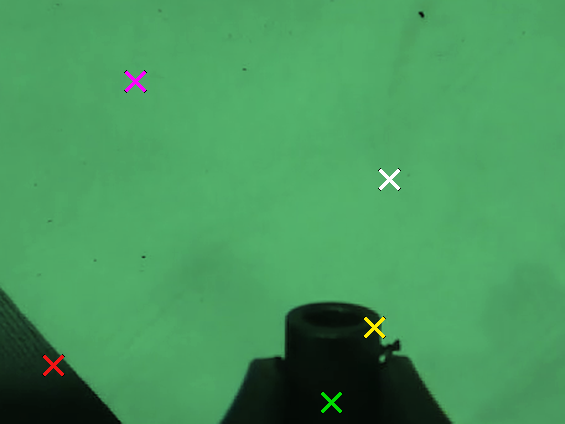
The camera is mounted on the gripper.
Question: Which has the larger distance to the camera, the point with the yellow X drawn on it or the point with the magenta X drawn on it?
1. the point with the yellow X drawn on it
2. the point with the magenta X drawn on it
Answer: 2.

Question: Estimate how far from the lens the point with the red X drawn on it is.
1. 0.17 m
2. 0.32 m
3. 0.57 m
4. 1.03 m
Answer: 2.

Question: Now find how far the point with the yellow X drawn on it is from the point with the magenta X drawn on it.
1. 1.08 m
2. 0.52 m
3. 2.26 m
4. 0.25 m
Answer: 4.

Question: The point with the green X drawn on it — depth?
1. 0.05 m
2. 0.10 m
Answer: 2.

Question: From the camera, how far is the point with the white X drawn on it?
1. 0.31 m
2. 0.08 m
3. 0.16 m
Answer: 1.

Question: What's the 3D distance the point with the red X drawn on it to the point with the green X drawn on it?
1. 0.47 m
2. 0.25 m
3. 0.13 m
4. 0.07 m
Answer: 2.

